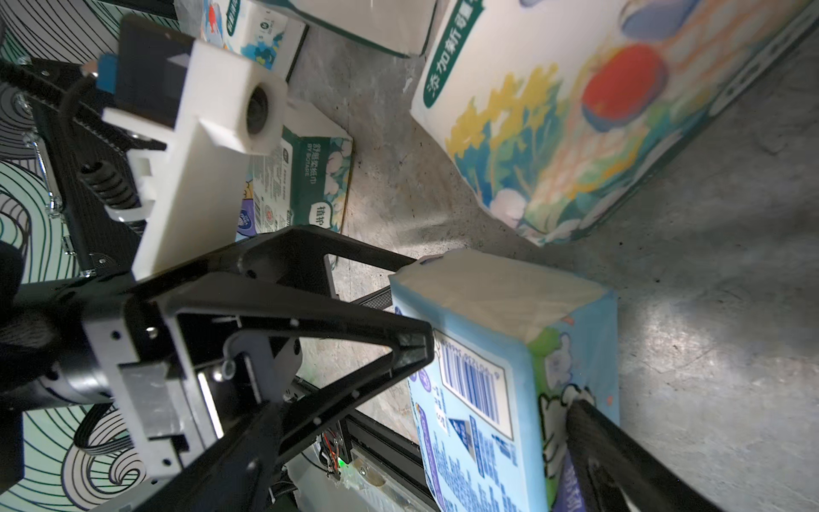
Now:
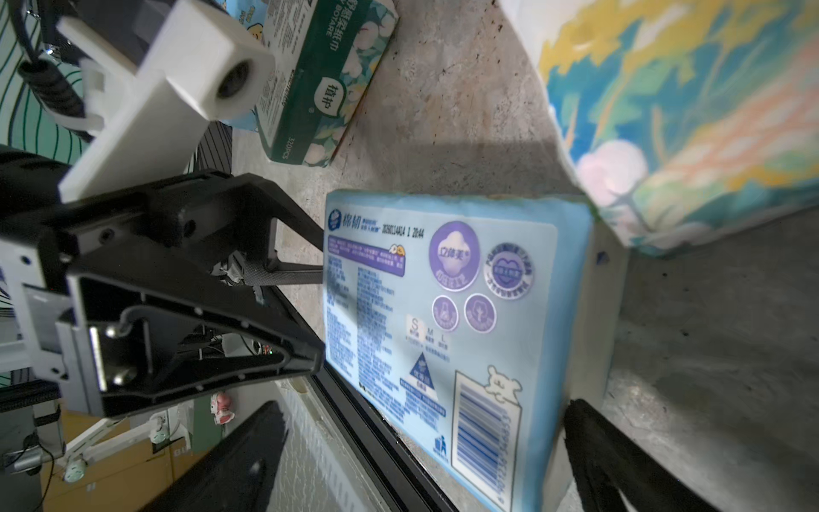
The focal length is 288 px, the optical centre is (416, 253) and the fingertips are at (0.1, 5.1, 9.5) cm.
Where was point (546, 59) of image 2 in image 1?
[450, 149]
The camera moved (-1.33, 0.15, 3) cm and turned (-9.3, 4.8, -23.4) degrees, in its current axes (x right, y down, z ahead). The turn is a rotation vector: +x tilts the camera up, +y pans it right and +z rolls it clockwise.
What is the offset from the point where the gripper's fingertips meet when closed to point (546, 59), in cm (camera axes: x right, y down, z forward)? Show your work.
Same point in image 1: (450, 149)
Lens distortion: small
Without the rotation = (450, 149) rotated by (9.3, -4.8, 23.4) degrees = (478, 115)
Parallax in x = 478 - 546 = -68 px
Pixels from centre = 478 - 416 = 62 px
Depth = (focal length × move right - pixels from centre × move ahead) / parallax = (288 × (-1.33) - 62 × 3) / (-68) = (-383.04 - 186) / (-68) = -569.04 / (-68) = 8.4 cm
Right of the camera ≈ 3.8 cm
Down from the camera ≈ -5.2 cm
From the fingertips = (right, down, depth) - fingertips = (3.8, -5.2, 8.4) - (0.1, 5.1, 9.5) = (3.7, -10.3, -1.1) cm
If I closed now, would that point be between the fingertips? no
